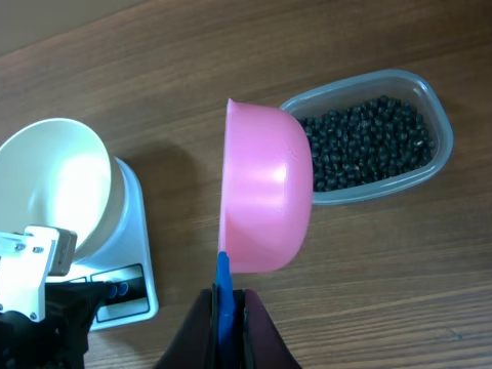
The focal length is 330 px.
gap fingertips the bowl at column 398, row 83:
12.7 inches
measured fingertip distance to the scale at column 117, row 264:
12.9 inches
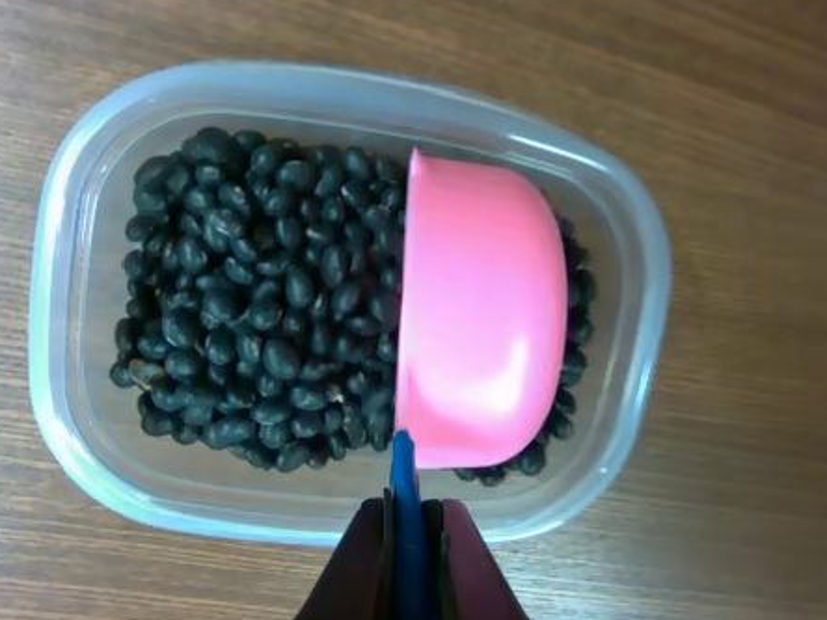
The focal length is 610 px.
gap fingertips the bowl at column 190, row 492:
3.4 inches
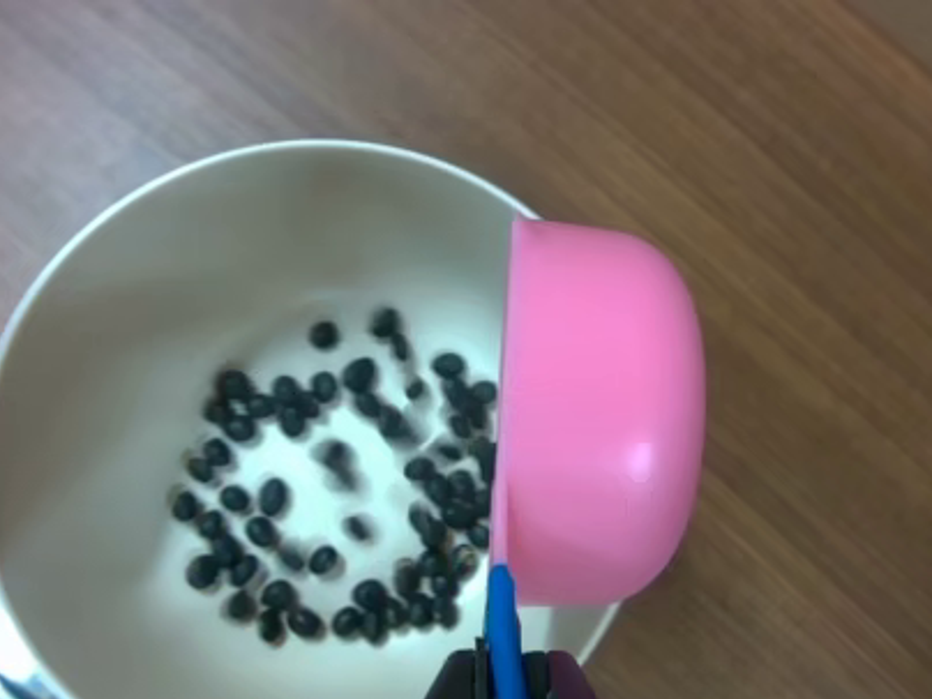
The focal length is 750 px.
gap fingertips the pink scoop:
1.4 inches
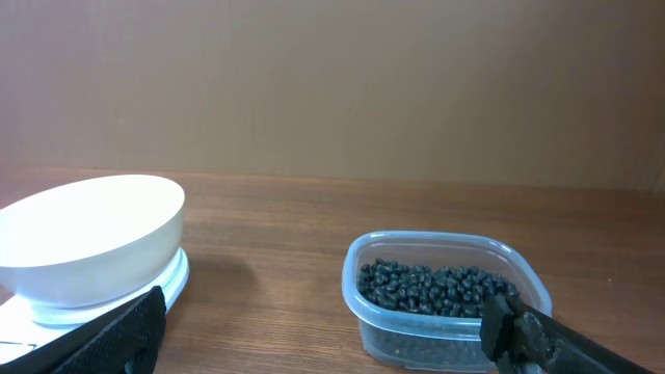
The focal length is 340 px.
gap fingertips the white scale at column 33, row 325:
13.3 inches
